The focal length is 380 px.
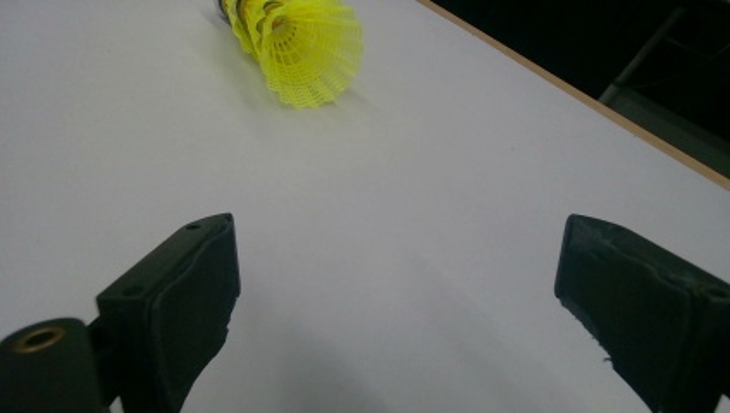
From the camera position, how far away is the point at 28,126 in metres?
0.164

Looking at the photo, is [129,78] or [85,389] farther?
[129,78]

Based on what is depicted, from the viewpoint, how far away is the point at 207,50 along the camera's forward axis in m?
0.247

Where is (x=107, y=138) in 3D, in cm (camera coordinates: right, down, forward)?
(-11.9, -3.1, 17.2)

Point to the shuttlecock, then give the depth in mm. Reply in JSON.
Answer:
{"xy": [295, 38], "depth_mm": 248}

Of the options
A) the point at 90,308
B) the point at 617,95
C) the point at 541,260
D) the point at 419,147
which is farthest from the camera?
the point at 617,95

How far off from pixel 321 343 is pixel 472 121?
0.692 feet

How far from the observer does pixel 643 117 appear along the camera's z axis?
4.652 feet

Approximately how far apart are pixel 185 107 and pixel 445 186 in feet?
0.494

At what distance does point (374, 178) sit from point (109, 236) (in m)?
0.124

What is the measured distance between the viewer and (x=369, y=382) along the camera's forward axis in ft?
0.426

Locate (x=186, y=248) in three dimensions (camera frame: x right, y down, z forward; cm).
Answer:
(-3.6, 0.9, 7.6)

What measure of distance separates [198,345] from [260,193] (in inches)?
4.23

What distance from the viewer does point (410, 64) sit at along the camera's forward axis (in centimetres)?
32.2

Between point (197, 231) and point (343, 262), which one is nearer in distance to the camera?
point (197, 231)

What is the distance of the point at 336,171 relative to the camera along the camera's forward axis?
0.200m

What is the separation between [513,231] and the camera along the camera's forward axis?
0.208 m

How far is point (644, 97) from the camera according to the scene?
1.422 m
